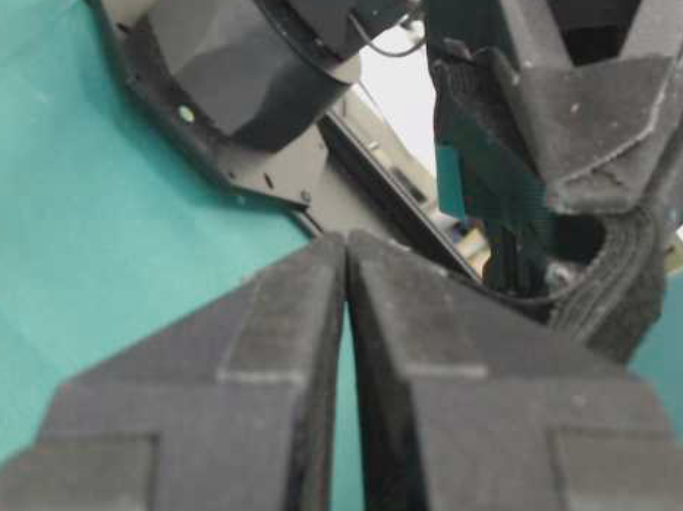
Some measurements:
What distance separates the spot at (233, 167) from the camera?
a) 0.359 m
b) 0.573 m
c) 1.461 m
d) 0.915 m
b)
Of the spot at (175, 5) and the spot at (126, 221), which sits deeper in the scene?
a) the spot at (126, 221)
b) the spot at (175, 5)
b)
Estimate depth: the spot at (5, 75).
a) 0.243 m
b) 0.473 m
b)
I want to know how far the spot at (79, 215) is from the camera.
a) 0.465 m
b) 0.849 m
a)
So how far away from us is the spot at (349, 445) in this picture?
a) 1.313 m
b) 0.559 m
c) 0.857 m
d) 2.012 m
b)
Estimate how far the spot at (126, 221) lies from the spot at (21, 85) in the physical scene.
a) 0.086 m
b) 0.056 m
a)
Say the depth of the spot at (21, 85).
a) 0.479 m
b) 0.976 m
a)
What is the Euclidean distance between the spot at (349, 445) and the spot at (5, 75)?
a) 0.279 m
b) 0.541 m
a)
